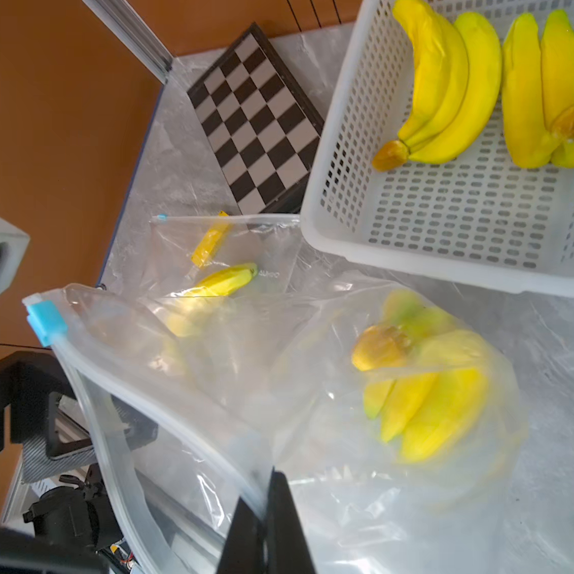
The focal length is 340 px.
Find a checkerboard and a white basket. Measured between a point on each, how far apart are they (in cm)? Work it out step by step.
Checkerboard: pixel (261, 121), depth: about 51.6 cm
White basket: pixel (485, 222), depth: about 37.1 cm
Difference across the image: about 29.9 cm
Depth difference = 51.6 - 37.1 = 14.5 cm
Straight-line distance = sqrt(difference across the image^2 + depth difference^2) = sqrt(29.9^2 + 14.5^2) = 33.2 cm
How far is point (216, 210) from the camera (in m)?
0.57
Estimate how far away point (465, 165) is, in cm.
39.5
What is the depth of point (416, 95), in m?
0.35
